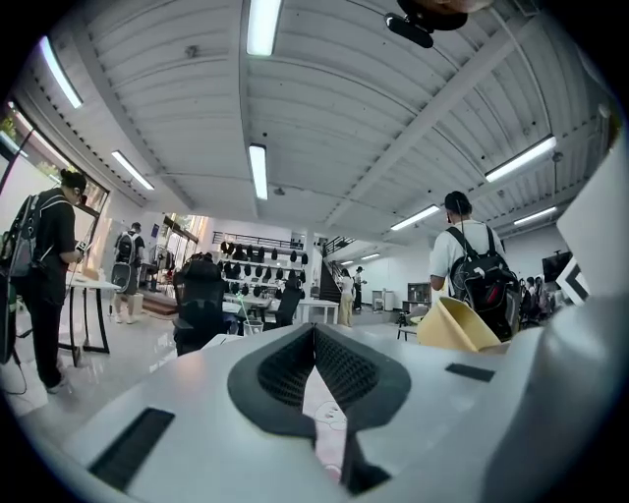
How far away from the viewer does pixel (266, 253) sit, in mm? 3469 millimeters.
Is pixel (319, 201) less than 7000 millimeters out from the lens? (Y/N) Y.
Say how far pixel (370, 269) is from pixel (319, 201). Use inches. 152.7 inches.
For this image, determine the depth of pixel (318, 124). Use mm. 1507 millimeters.
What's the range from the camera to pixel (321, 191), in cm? 289.9 centimeters.
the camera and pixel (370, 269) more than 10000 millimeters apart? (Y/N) N.
